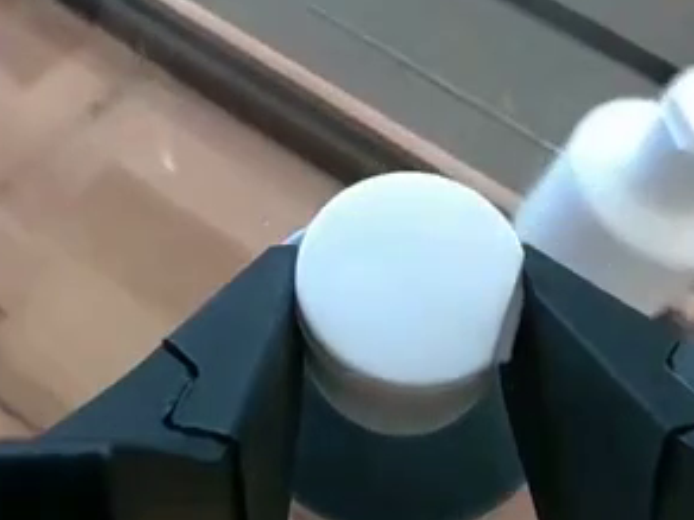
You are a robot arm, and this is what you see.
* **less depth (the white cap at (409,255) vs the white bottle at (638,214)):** white cap
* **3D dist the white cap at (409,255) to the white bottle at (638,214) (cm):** 10.8
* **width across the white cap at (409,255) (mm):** 26
